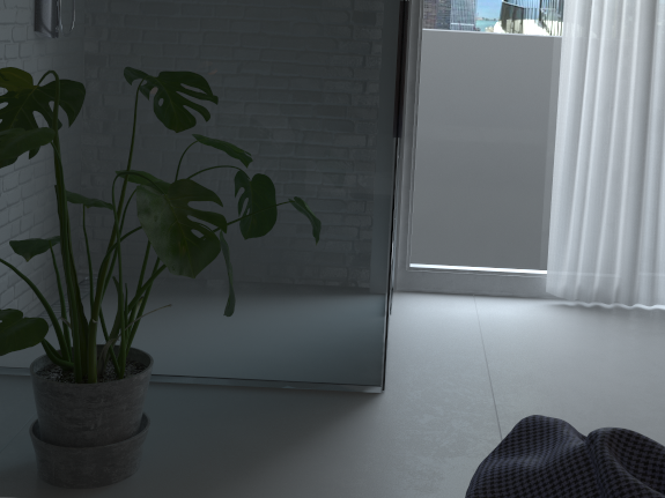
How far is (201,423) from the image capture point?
3155 millimetres

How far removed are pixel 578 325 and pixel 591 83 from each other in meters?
1.01

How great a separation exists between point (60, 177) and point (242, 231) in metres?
0.66

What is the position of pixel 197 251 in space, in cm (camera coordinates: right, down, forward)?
(-30, 0, 232)

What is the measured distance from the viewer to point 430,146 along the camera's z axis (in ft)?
14.7

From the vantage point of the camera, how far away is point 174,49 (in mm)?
3217

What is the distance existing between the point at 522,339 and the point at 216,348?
1.23m

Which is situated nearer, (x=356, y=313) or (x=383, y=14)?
(x=383, y=14)

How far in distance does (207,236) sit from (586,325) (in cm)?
229

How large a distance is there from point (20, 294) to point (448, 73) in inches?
78.4

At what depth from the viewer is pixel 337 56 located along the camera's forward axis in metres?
3.18

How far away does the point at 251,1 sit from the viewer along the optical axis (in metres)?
3.16

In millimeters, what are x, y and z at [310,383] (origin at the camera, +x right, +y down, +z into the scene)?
(-67, 427, 3430)

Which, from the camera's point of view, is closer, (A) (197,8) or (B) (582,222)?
(A) (197,8)

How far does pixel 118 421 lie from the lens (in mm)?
2738

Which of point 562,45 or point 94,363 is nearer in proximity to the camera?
point 94,363

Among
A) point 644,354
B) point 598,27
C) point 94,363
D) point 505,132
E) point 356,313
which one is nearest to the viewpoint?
point 94,363

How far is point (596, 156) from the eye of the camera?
432cm

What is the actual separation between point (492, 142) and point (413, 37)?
584 mm

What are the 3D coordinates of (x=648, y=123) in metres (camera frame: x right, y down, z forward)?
(1.34, -0.53, 4.23)

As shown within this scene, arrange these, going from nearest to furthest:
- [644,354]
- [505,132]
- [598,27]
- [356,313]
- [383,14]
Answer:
[383,14], [356,313], [644,354], [598,27], [505,132]

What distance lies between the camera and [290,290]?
337cm

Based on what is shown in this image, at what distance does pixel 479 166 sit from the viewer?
4.48m
